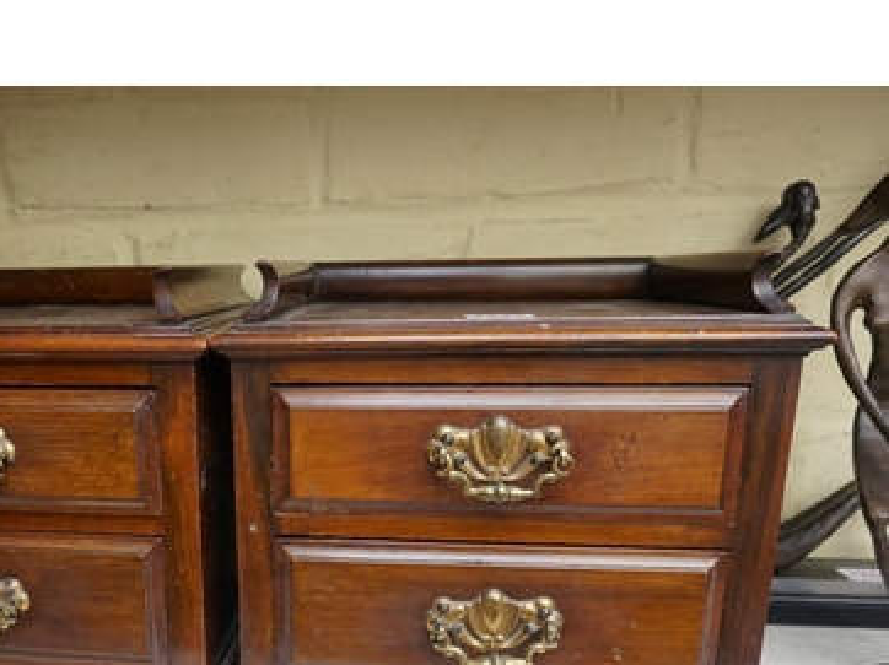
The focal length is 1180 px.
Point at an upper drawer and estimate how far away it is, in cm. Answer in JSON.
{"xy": [509, 455], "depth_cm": 69.4}
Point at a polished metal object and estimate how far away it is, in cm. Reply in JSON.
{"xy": [499, 457], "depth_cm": 69.5}
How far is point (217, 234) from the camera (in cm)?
100.7
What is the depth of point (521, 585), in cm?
72.4
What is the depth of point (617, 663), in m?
0.730
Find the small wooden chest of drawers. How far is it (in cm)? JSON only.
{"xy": [514, 496], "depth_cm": 69.8}
